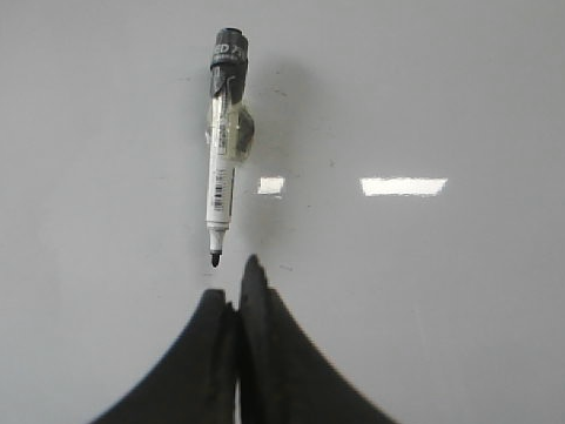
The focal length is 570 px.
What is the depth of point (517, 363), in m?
0.352
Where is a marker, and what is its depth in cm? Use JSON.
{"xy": [230, 125], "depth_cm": 32.8}
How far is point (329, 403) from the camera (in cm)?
7.7
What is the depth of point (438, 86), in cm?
36.1
